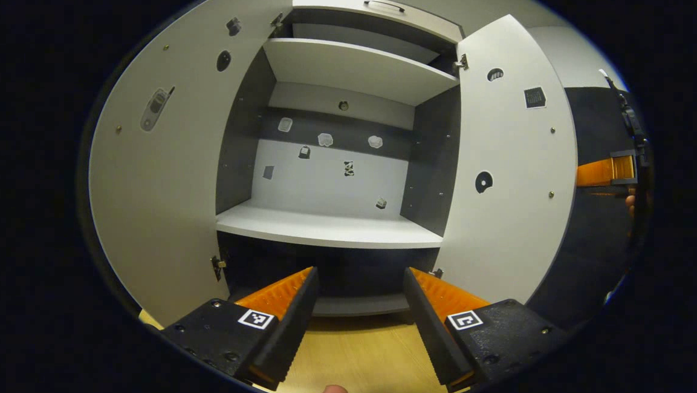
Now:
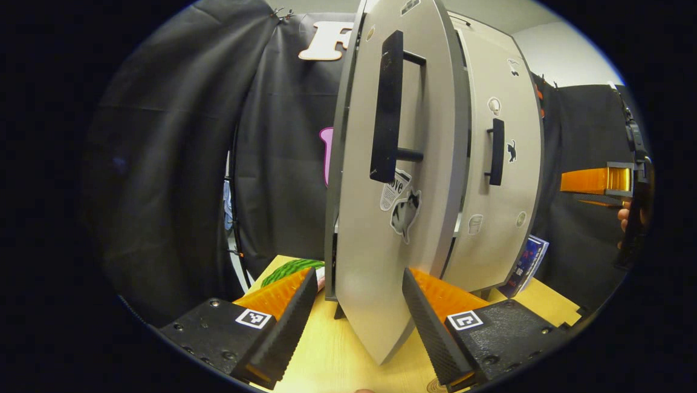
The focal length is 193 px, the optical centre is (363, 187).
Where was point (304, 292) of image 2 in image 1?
on the gripper
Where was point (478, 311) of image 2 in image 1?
on the gripper
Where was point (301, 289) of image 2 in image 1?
on the gripper
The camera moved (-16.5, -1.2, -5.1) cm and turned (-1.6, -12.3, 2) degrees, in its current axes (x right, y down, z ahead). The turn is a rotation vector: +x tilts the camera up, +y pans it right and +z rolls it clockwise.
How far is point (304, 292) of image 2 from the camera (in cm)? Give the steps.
Match in image 1: it moves with the camera, so can't triangulate
Depth ~ 10.2 cm
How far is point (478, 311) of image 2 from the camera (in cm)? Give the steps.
Match in image 1: it moves with the camera, so can't triangulate
Depth ~ 6.1 cm
